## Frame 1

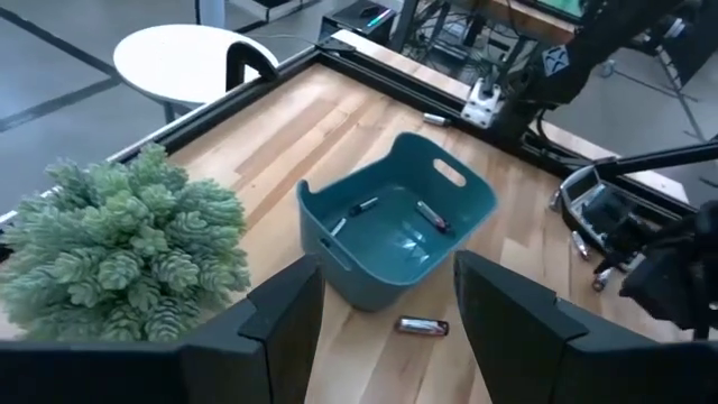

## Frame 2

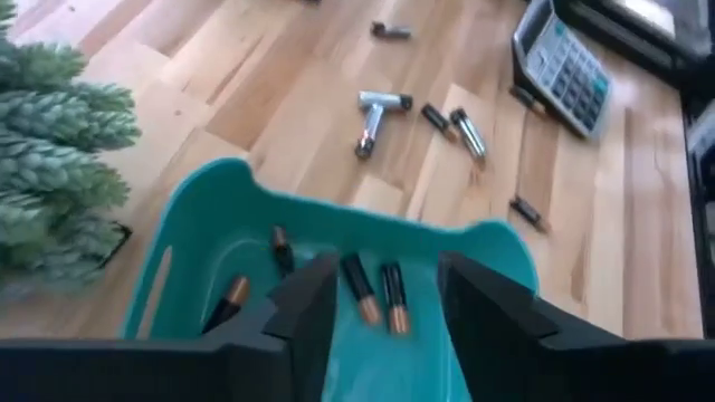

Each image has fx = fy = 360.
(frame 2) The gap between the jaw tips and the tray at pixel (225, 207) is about 0.141 meters.
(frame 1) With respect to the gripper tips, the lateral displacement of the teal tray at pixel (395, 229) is 0.030 meters to the right.
